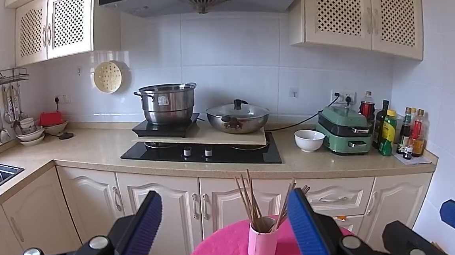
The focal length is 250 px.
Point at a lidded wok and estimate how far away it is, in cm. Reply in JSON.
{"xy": [237, 117], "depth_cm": 112.6}
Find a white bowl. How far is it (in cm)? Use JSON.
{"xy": [309, 141], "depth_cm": 111.5}
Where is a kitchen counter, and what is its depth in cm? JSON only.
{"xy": [321, 162], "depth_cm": 105.1}
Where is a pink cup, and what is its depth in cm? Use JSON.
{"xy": [262, 242], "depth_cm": 60.0}
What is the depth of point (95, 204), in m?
1.148
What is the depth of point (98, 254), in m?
0.072
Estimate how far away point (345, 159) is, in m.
1.077
